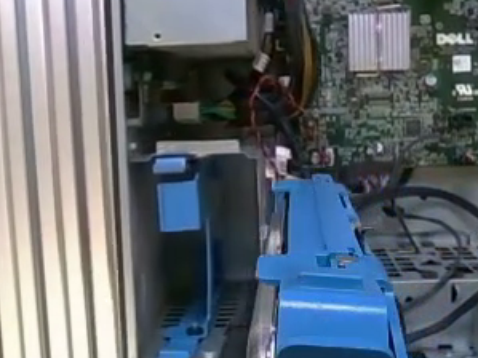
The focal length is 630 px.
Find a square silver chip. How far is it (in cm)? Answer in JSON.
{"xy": [381, 31], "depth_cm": 45.4}
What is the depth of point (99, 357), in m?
0.513
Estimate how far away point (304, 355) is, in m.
0.095
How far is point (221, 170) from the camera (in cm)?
36.0
